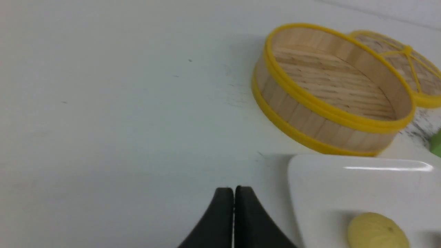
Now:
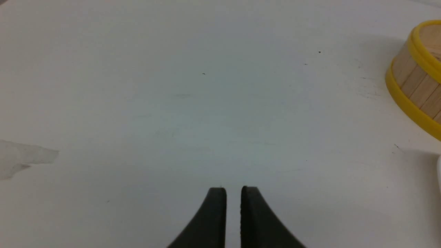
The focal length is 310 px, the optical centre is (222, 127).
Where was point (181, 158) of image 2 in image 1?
[41, 211]
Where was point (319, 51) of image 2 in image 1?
[191, 61]
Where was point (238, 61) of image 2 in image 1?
[106, 82]
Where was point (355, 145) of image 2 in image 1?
[222, 159]
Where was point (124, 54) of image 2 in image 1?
out of view
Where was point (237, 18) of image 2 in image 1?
[104, 28]
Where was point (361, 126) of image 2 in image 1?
[228, 138]
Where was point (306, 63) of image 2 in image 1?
[178, 76]
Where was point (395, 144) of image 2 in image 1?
[256, 151]
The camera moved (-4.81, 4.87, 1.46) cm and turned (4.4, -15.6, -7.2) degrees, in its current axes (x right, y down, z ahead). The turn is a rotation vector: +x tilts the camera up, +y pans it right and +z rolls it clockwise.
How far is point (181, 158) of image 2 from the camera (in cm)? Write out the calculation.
In image 1: (41, 211)
Lens distortion: small
With the camera's turn undone = (41, 211) rotated by (-4.4, 15.6, 7.2) degrees = (129, 210)
Parallax in x = 129 - 181 = -52 px
Pixels from centre = 129 - 222 = -93 px
Depth = (focal length * move right - pixels from centre * move ahead) / parallax = (310 * (-4.81) - (-93) * 1.46) / (-52) = (-1491.1 - (-135.78)) / (-52) = -1355.32 / (-52) = 26.1 cm
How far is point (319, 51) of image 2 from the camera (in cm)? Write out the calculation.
In image 1: (191, 61)
Lens distortion: small
With the camera's turn undone = (191, 61) rotated by (-4.4, 15.6, 7.2) degrees = (283, 87)
Parallax in x = 283 - 319 = -36 px
Pixels from centre = 283 - 222 = 61 px
Depth = (focal length * move right - pixels from centre * move ahead) / parallax = (310 * (-4.81) - 61 * 1.46) / (-36) = (-1491.1 - 89.06) / (-36) = -1580.16 / (-36) = 43.9 cm
